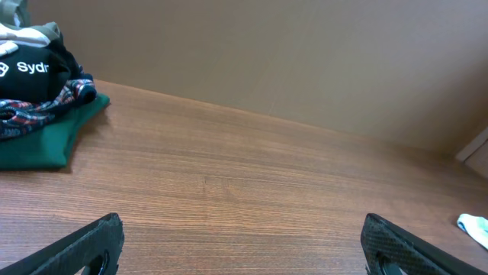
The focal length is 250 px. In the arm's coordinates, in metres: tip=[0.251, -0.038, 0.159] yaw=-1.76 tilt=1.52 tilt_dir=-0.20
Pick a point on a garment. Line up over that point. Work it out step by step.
Garment: pixel (40, 150)
Where the gripper would land: below the picture
Offset right in the picture ≈ -0.207 m
Offset up in the picture ≈ 0.178 m
Picture right, in the arm's axes = (cos(yaw), sin(yaw)) = (cos(-1.76), sin(-1.76)) = (-0.188, -0.982)
Picture up, in the arm's axes = (-sin(yaw), cos(yaw)) = (0.982, -0.188)
Move = offset right × picture right + offset up × picture up = -0.207 × (-0.188, -0.982) + 0.178 × (0.982, -0.188) = (0.214, 0.170) m
Target = tip + move = (0.251, -0.038) + (0.214, 0.170) = (0.465, 0.132) m
Distance to move = √(0.214² + 0.170²) = 0.273 m
Lined up to begin with (within 0.02 m)? 0.273 ≥ 0.02, so no
